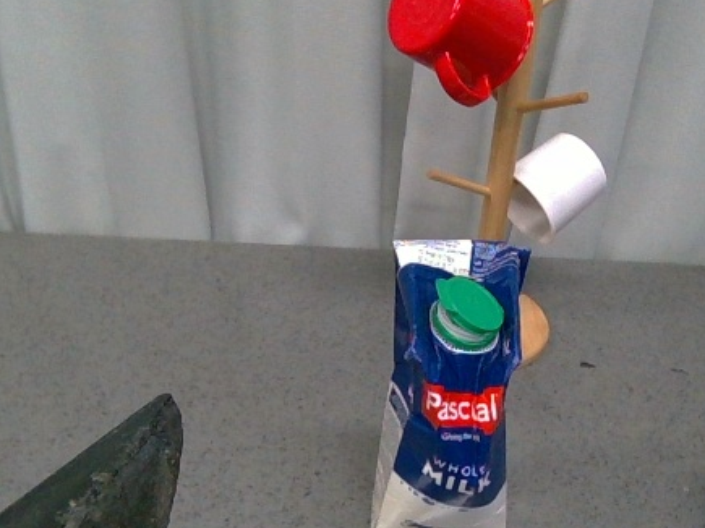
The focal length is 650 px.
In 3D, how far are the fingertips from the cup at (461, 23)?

~344 millimetres

